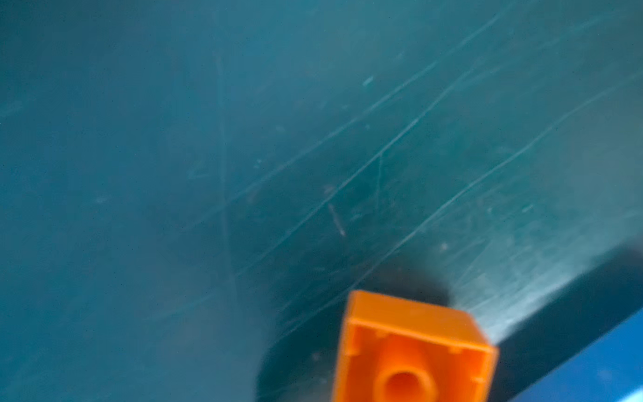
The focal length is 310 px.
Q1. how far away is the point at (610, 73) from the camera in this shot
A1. 7.4cm

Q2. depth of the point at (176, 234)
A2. 9.6cm

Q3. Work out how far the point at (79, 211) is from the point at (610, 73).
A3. 14.6cm

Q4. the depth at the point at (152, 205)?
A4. 9.6cm

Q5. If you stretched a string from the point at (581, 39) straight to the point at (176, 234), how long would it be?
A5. 11.5cm

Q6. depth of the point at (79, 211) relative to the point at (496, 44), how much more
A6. 2.2cm

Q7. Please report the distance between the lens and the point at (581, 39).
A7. 7.4cm

